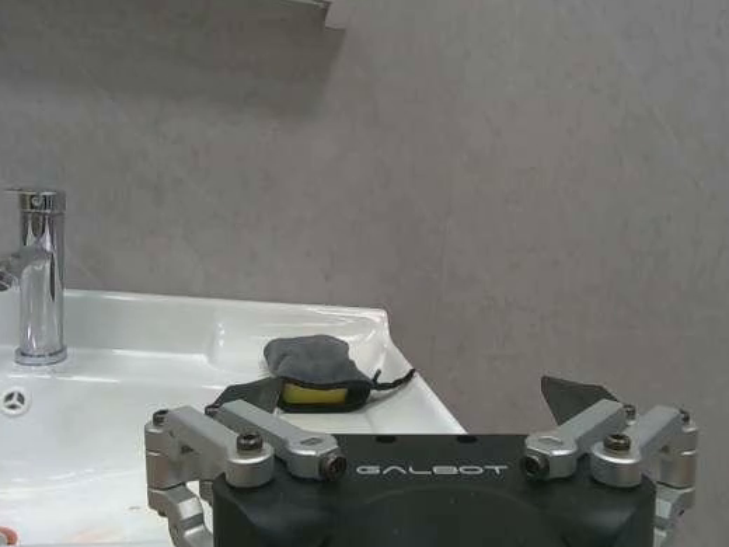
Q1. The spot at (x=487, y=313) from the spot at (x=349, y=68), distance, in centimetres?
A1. 39.4 cm

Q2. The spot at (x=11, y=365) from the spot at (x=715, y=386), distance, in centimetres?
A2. 100.5 cm

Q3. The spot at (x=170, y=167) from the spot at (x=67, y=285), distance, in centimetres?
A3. 19.3 cm

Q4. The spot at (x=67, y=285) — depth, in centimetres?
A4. 69.2 cm

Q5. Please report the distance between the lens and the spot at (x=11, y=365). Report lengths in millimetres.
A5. 609 mm

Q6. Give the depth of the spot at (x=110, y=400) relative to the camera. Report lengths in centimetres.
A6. 59.2 cm

